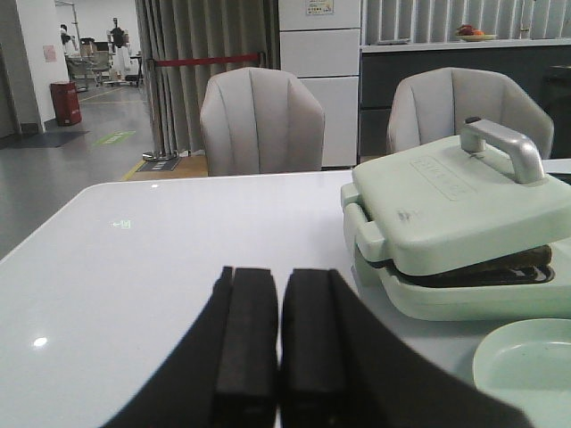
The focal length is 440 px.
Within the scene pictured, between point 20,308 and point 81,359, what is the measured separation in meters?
0.131

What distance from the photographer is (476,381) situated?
32.8 cm

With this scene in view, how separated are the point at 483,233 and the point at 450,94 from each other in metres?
1.138

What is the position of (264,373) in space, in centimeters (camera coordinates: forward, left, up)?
(7.8, 0.4, -3.2)

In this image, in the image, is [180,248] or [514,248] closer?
[514,248]

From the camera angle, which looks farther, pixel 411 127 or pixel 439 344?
pixel 411 127

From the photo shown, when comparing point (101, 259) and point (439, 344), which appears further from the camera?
point (101, 259)

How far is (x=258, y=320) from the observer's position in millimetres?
91

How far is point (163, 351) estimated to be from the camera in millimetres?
403

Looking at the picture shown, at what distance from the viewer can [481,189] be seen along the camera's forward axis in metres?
0.418

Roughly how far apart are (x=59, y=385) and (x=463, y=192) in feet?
1.309

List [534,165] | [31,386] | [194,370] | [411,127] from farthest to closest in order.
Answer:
[411,127]
[534,165]
[31,386]
[194,370]

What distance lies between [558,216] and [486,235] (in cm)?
5.9

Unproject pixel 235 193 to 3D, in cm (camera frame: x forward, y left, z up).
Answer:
(81.5, 9.4, 0.2)

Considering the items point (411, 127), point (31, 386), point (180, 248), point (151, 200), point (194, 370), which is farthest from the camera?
point (411, 127)

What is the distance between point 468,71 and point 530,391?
4.110 ft

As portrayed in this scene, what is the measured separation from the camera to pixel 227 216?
0.709 m

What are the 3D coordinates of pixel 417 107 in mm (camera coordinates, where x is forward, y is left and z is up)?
(1362, -408, 269)

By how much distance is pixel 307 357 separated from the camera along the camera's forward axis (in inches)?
3.30

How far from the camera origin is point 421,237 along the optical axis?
1.234 ft

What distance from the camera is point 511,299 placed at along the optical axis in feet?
1.248

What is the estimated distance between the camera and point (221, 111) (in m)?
1.659

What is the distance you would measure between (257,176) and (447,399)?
0.851 m
